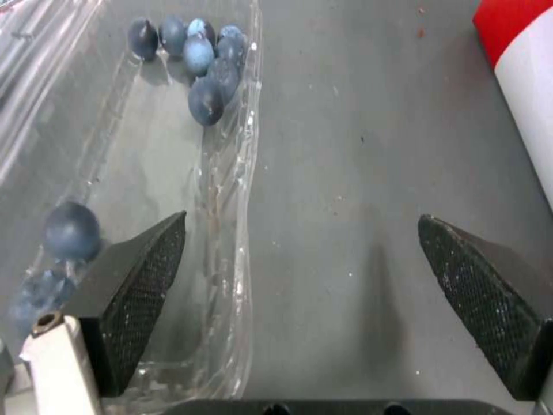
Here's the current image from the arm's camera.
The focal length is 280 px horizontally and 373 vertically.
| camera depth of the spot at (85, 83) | 7.1 in |
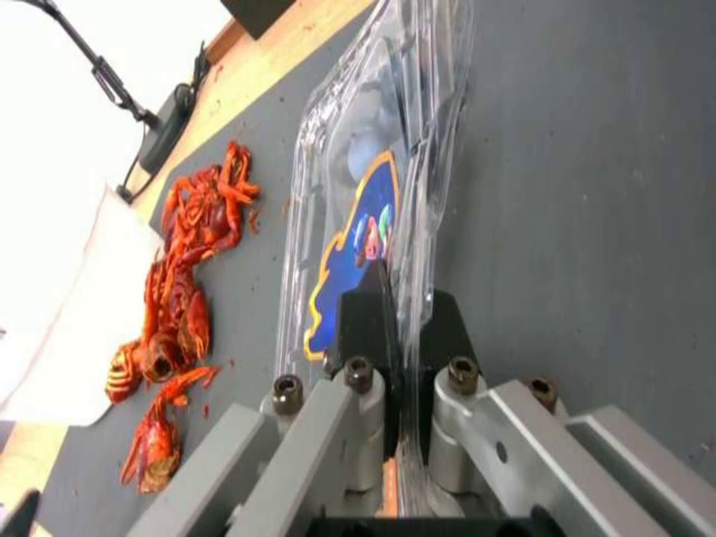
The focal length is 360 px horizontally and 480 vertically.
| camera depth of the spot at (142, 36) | 29.5 in |
